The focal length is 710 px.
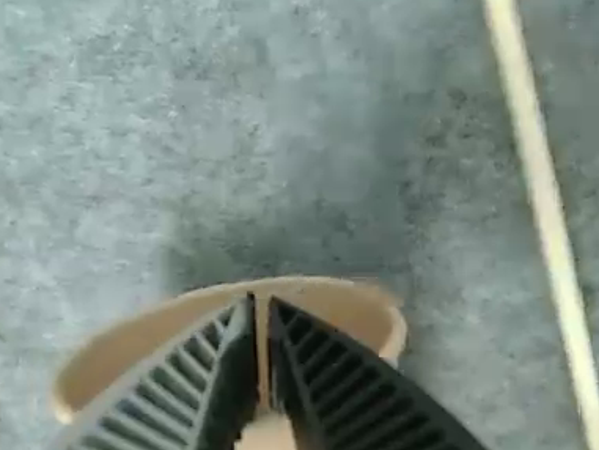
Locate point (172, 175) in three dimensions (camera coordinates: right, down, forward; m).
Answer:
(-0.034, -0.013, 0.190)

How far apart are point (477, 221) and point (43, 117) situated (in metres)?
0.118

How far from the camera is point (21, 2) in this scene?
0.191 meters

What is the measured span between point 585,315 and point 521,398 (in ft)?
0.089

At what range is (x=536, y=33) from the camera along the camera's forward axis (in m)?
0.177

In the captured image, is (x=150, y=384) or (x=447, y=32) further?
(x=447, y=32)

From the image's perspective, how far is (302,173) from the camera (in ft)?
0.609

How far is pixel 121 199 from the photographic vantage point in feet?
0.628

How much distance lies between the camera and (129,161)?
19.1 centimetres

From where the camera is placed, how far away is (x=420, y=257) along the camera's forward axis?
7.23 inches

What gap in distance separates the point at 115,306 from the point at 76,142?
0.147ft

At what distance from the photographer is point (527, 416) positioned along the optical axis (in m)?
0.183

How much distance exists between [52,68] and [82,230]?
0.142 feet

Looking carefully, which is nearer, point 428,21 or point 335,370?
point 335,370

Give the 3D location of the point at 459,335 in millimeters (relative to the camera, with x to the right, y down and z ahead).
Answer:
(42, 29, 184)

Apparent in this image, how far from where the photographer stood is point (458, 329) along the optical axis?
0.184 meters

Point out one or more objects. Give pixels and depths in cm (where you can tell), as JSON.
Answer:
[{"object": "chopstick", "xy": [533, 167], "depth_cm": 17.9}, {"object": "paper cup", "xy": [346, 310]}]
